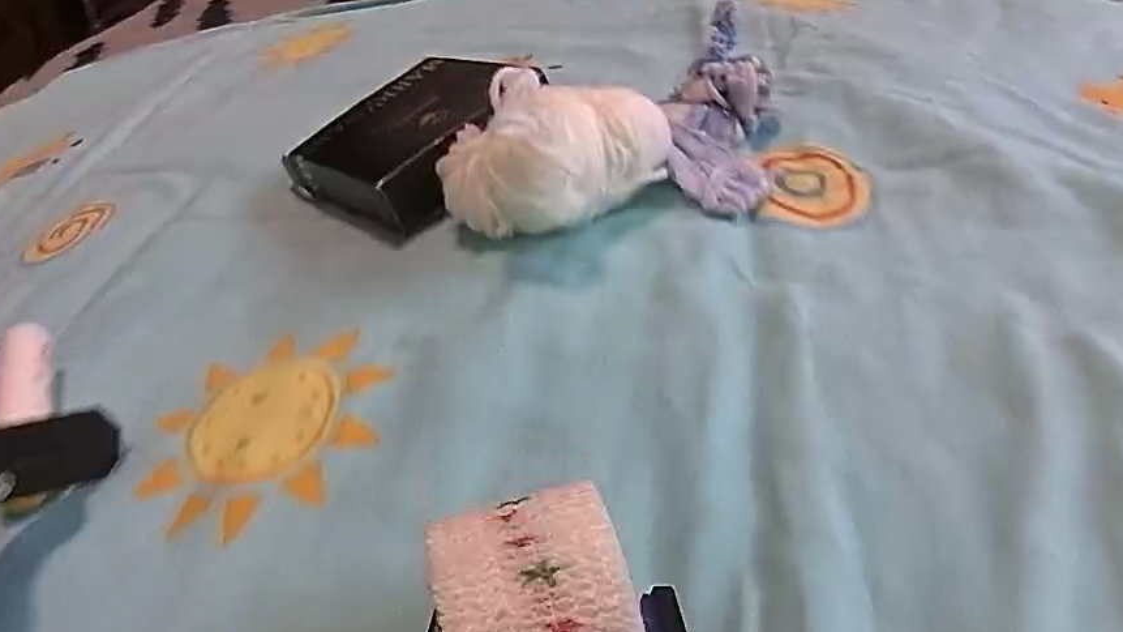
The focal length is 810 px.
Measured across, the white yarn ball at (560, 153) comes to 56 mm.
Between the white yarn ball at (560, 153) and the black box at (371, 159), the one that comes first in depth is the white yarn ball.
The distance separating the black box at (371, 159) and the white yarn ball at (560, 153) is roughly 81 mm.
